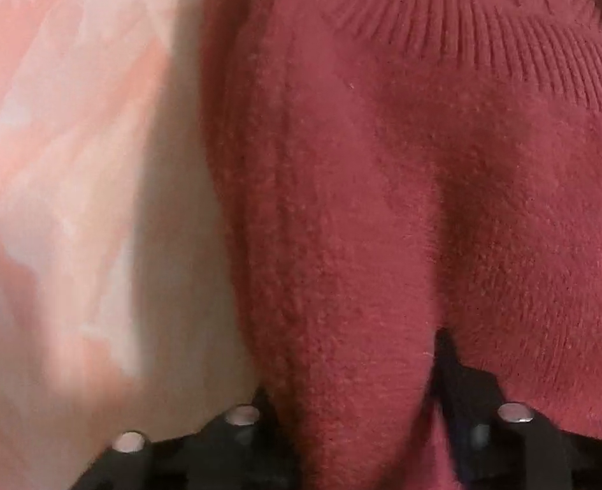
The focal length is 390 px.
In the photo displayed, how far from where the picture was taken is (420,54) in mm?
126

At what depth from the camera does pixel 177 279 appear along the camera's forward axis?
0.126 m

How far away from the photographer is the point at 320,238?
8.7 cm

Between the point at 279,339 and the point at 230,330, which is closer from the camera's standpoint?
the point at 279,339

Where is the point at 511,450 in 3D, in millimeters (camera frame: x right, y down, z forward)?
(41, 43, 63)

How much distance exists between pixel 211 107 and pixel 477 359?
0.122 m

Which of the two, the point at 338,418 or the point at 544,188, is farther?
the point at 544,188

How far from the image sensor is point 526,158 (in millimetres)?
113

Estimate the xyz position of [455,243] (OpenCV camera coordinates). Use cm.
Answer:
(4.7, 0.0, 11.4)

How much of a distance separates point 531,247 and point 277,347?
0.085 meters

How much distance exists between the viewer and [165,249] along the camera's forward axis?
12.8cm

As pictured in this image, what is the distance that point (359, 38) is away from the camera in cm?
12.8

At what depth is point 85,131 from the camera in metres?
0.136

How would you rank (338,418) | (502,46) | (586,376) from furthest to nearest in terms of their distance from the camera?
(502,46) > (586,376) > (338,418)

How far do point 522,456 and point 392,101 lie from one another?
112 millimetres

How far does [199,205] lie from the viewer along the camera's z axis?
0.432 feet

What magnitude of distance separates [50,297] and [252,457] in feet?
0.322

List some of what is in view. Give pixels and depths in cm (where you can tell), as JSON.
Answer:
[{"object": "pink blanket", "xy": [27, 187]}, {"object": "dark red knitted sweater", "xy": [504, 187], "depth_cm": 11.2}]
